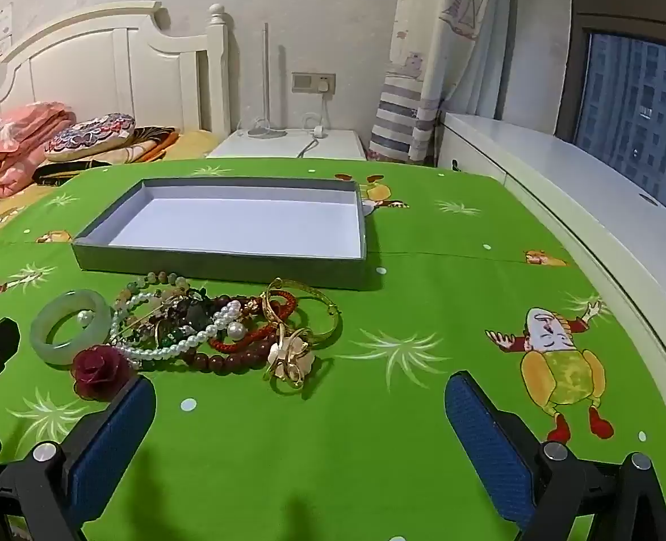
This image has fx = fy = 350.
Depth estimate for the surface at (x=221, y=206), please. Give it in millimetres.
413

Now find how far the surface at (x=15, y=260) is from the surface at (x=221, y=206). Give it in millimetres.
287

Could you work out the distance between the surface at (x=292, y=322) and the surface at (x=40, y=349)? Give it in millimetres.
209

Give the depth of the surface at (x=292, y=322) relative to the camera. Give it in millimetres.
267

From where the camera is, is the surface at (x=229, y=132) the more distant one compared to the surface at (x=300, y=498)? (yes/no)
yes

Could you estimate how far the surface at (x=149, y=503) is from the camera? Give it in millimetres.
141

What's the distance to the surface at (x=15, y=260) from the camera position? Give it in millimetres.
303

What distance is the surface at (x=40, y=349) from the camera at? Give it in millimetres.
199

